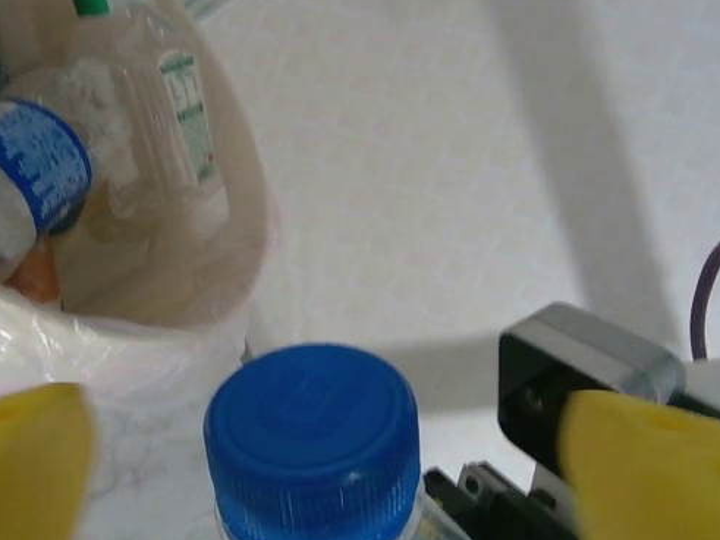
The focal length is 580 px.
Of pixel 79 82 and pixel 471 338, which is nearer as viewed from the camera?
pixel 79 82

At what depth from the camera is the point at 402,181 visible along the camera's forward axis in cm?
73.0

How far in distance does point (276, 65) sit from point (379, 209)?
240mm

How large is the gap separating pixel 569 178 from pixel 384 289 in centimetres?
26.3

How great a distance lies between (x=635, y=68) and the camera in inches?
24.99

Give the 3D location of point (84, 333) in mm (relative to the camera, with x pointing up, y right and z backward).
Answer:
(-20, -88, -179)

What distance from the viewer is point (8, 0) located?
0.320 metres

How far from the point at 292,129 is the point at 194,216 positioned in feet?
1.463

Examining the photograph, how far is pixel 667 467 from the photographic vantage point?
2.82 inches

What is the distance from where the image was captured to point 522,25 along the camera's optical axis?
0.660 meters

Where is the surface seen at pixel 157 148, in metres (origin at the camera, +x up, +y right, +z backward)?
(0.067, -0.111, -0.306)

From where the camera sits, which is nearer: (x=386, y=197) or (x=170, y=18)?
(x=170, y=18)

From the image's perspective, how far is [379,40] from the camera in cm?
71.0

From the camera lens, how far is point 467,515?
197 millimetres

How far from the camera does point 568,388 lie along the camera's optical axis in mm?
163

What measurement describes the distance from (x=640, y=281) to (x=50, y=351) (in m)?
0.644

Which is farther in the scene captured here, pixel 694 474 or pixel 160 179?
pixel 160 179
